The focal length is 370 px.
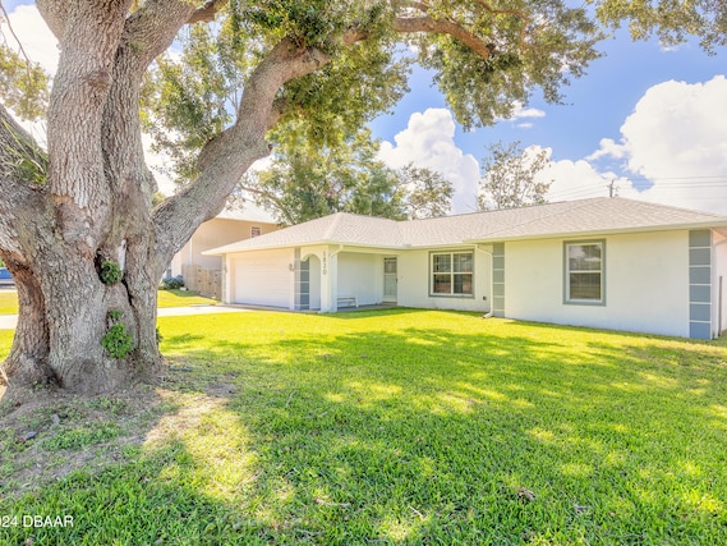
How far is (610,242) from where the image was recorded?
9047mm

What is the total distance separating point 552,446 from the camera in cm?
288

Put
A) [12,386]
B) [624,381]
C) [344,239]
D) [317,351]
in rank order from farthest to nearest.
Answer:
[344,239], [317,351], [624,381], [12,386]

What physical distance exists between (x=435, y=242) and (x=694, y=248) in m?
7.63

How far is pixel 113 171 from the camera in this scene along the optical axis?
418 cm

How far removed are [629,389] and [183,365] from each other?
19.2ft

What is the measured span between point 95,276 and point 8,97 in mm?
7412

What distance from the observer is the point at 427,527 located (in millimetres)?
2018

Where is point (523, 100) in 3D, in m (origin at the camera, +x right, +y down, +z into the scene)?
(3.93, -4.23, 8.93)

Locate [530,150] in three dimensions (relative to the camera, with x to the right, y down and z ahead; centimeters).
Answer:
(1262, -922, 2732)

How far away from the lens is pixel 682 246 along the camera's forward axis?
799cm

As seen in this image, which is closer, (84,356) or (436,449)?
(436,449)

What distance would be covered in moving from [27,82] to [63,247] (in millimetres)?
7116

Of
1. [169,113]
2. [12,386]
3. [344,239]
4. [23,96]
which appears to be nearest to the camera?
[12,386]

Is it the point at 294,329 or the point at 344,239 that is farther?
the point at 344,239

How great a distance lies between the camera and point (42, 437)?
3138 millimetres

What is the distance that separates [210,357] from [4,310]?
12.0m

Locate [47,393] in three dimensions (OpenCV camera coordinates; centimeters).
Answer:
(-315, 120, 388)

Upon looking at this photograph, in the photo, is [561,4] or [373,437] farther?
[561,4]

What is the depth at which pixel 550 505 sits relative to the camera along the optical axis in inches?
85.3

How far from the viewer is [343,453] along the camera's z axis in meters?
2.84

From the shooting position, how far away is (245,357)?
6.10 m

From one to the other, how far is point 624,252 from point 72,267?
10.6 meters
